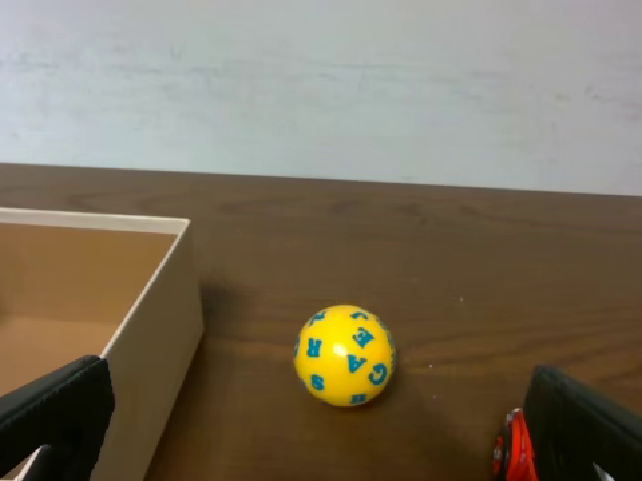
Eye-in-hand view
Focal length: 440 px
- How do the spot at pixel (578, 203) and the spot at pixel (55, 420) compare, which is closer to the camera?
= spot at pixel (55, 420)
- Work out which of the spot at pixel (262, 116) and the spot at pixel (260, 251) is closer to the camera.
= spot at pixel (260, 251)
- quick check: the spot at pixel (133, 123) or the spot at pixel (503, 277) closer to cam?
= spot at pixel (503, 277)
